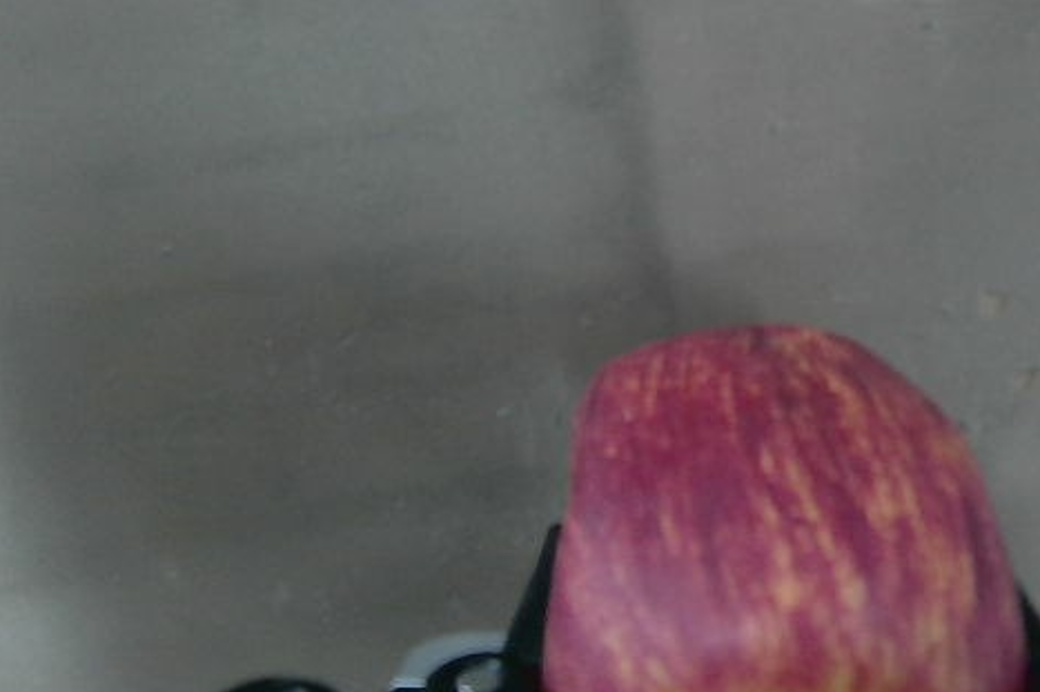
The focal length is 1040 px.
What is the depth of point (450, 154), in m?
0.153
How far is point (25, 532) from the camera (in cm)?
16.8
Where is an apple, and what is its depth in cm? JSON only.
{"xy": [782, 601], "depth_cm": 10.5}
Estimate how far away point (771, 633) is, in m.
0.103
